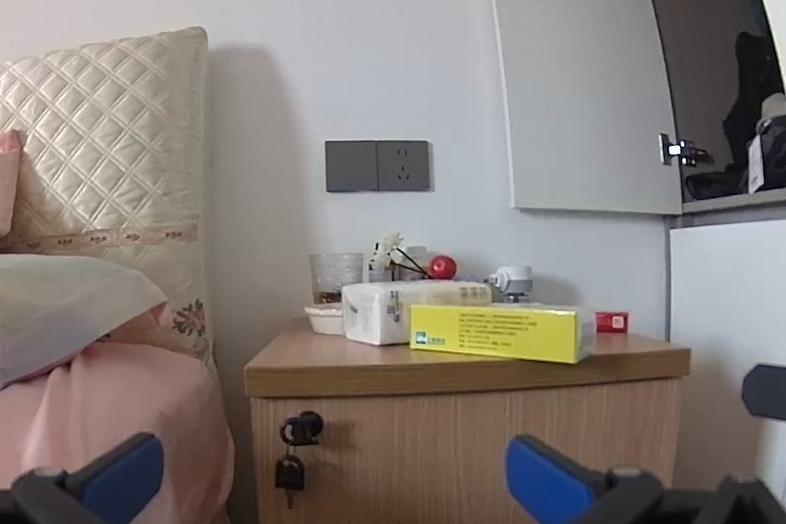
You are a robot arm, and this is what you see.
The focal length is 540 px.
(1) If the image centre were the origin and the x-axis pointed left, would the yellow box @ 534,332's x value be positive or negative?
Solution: negative
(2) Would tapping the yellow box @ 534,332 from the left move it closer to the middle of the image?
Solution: no
